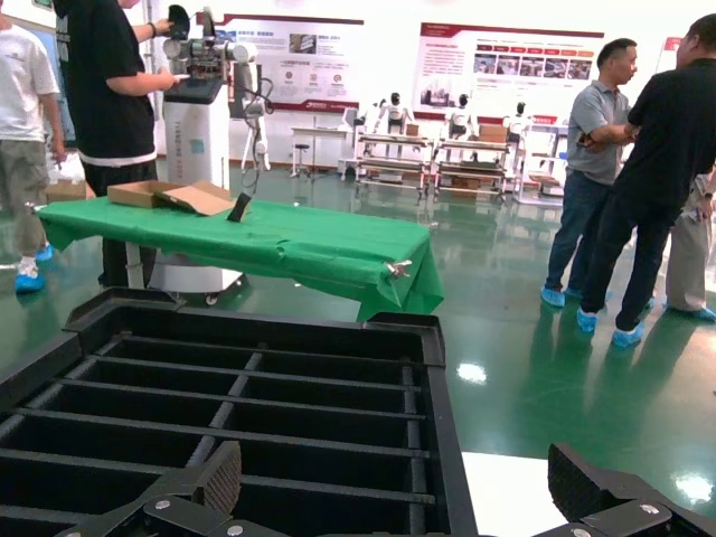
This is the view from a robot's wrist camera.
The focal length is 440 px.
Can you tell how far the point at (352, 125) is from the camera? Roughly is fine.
roughly 6.9 m
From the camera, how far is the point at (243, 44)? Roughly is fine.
roughly 2.3 m
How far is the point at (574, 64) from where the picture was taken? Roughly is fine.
roughly 6.4 m
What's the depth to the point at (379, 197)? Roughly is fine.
roughly 6.0 m
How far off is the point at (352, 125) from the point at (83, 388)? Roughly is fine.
roughly 7.0 m
